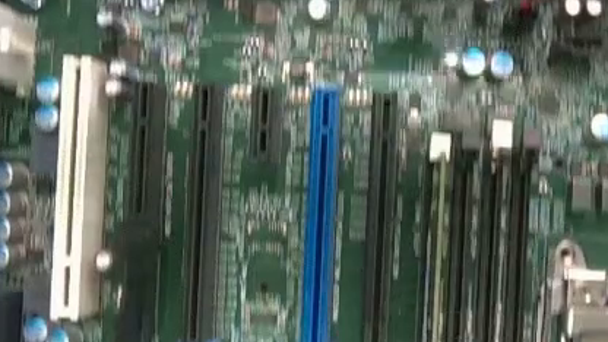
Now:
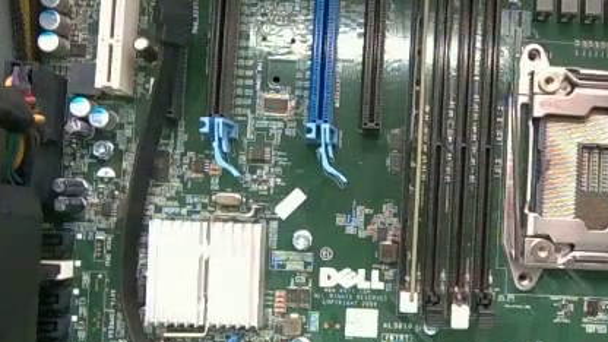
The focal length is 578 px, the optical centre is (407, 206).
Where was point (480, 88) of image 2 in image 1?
[503, 301]
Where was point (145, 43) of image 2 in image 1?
[108, 259]
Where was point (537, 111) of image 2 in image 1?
[571, 326]
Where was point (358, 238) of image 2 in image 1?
out of view
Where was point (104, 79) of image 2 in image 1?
[61, 306]
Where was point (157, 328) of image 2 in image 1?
out of view
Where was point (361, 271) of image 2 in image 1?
out of view
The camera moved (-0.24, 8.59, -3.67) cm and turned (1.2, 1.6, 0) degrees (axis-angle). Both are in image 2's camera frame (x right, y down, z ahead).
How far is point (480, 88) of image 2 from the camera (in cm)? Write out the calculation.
In image 1: (503, 301)
Lens distortion: small
Corrected for the turn = (503, 301) rotated by (-1.2, -1.6, 0) degrees = (487, 313)
Disparity in y = 313 - 88 = 225 px
Pixels from centre = 313 - 206 = 107 px
Depth = (focal length × move down - pixels from centre × move ahead) / disparity = (578 × 8.59 - 107 × (-3.67)) / 225 = (4965.02 - (-392.69)) / 225 = 5357.71 / 225 = 23.8 cm
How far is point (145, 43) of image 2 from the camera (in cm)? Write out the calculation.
In image 1: (108, 259)
Lens distortion: small
Corrected for the turn = (108, 259) rotated by (-1.2, -1.6, 0) degrees = (87, 272)
Disparity in y = 272 - 43 = 229 px
Pixels from centre = 272 - 206 = 66 px
Depth = (focal length × move down - pixels from centre × move ahead) / disparity = (578 × 8.59 - 66 × (-3.67)) / 229 = (4965.02 - (-242.22)) / 229 = 5207.24 / 229 = 22.7 cm
